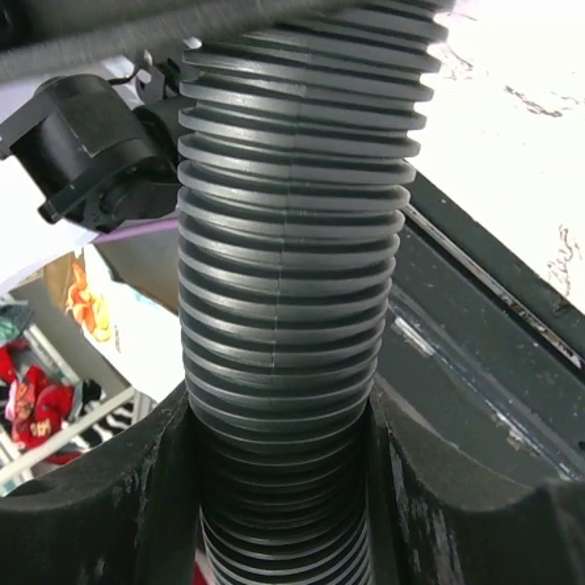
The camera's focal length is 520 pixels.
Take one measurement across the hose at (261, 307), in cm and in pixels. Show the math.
True size ≈ 4.2 cm
Edges: (180, 299), (385, 320)
Size in pixels = √((385 − 180)² + (320 − 299)²) = 206 px
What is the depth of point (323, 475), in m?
0.109
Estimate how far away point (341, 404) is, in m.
0.105
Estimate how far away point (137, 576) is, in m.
0.080
